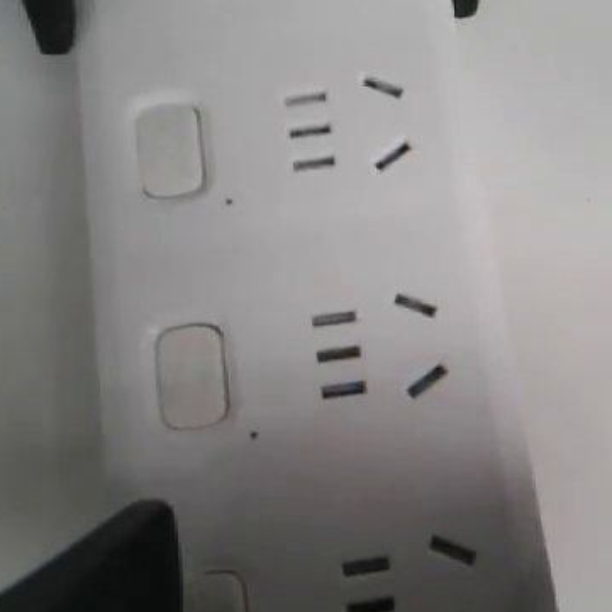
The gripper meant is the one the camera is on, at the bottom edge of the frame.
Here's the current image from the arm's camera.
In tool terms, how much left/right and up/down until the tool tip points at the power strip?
16 millimetres left, 23 millimetres up
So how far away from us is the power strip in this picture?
142 millimetres
